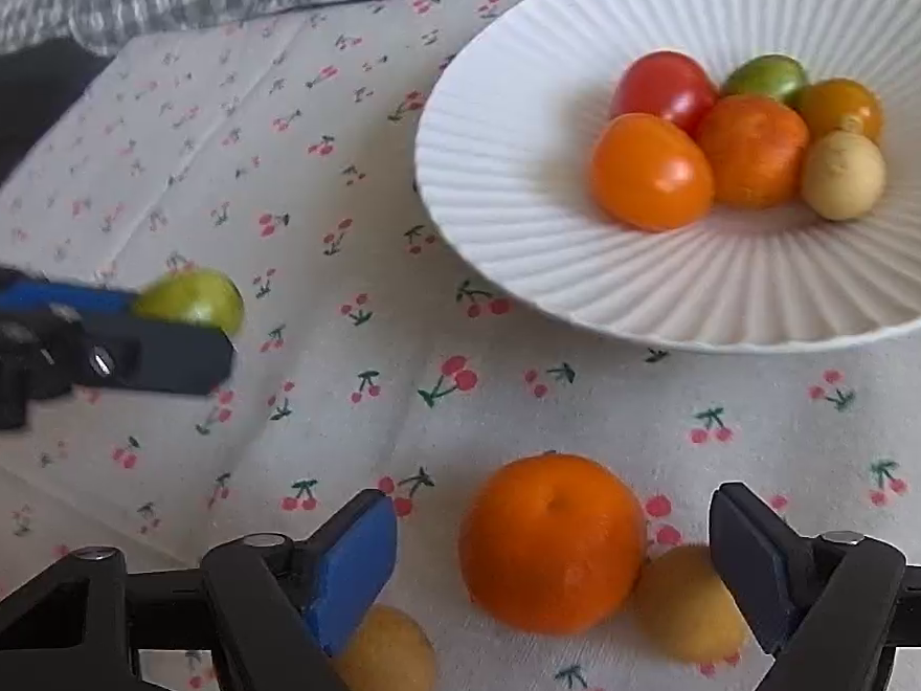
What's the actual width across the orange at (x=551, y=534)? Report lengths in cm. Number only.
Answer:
3.8
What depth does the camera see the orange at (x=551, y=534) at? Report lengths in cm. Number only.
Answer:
14.1
